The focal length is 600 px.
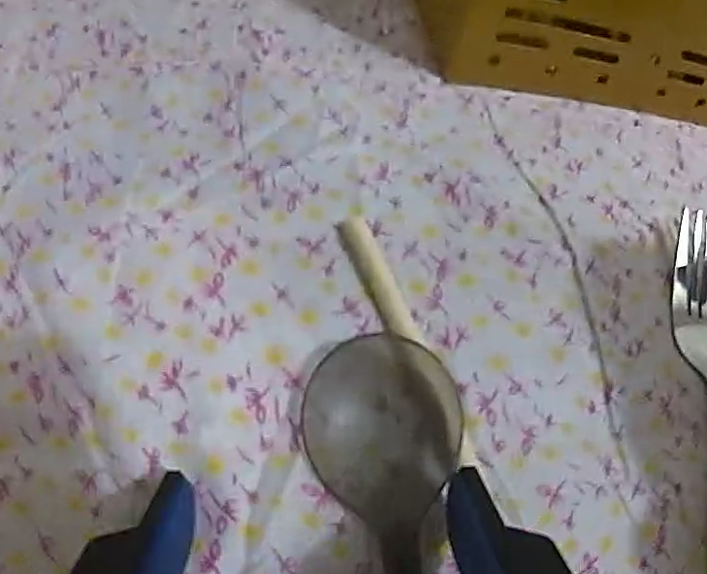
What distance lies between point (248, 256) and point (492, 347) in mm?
66

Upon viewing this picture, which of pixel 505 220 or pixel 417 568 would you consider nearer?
pixel 417 568

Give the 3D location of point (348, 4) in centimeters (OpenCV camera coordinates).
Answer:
(-0.1, -11.0, 21.4)

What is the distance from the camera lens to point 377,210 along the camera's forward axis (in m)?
0.165

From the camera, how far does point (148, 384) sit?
0.426ft

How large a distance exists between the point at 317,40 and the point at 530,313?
11.9 cm

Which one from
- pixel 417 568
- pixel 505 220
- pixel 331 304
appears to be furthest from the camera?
pixel 505 220

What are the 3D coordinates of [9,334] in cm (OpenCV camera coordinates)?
(-8.4, 1.1, 13.0)

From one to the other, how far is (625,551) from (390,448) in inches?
2.61

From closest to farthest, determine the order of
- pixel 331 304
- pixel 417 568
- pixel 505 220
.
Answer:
1. pixel 417 568
2. pixel 331 304
3. pixel 505 220

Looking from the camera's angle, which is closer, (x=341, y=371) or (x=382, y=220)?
(x=341, y=371)

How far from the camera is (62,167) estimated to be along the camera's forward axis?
156 mm

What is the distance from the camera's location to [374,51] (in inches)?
7.92

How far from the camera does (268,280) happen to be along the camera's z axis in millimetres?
149

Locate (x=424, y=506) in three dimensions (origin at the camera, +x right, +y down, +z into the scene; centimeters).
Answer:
(1.6, 4.7, 12.3)

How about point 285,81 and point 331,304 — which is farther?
point 285,81

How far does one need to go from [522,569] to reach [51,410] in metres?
0.105

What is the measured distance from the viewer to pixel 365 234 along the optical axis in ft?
0.521

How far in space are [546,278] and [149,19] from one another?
6.37 inches

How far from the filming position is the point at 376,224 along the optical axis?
0.162 m

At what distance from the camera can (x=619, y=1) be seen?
0.562 ft

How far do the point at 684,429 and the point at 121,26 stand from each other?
225 millimetres

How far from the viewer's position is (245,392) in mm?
133
